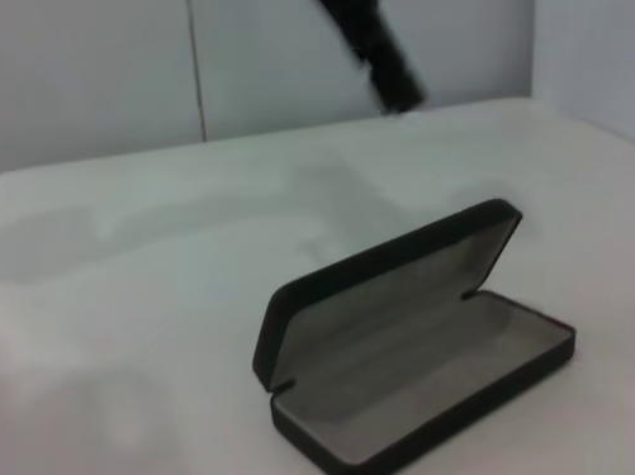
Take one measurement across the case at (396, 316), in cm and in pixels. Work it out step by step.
True size ≈ 10.1 cm
Edges: (366, 250), (450, 433)
Size in pixels = √((450 - 366)² + (433 - 250)²) = 201 px
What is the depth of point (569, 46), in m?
0.817
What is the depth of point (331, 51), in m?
0.843
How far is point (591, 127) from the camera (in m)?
0.804
